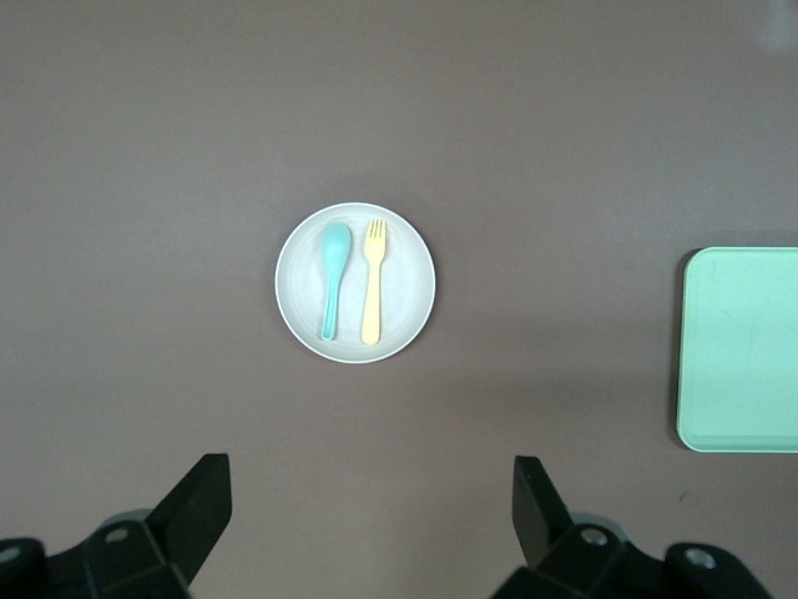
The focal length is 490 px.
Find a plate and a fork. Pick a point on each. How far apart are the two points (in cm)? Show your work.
Plate: pixel (408, 268), depth ≈ 61.9 cm
Fork: pixel (375, 237), depth ≈ 60.6 cm
Difference in the image plane ≈ 5.6 cm
Depth difference = 61.9 - 60.6 = 1.3 cm
Straight-line distance = sqrt(difference in the image plane^2 + depth difference^2) = sqrt(5.6^2 + 1.3^2) = 5.7 cm
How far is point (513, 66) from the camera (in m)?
0.600
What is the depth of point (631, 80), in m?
0.600
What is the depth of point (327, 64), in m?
0.602
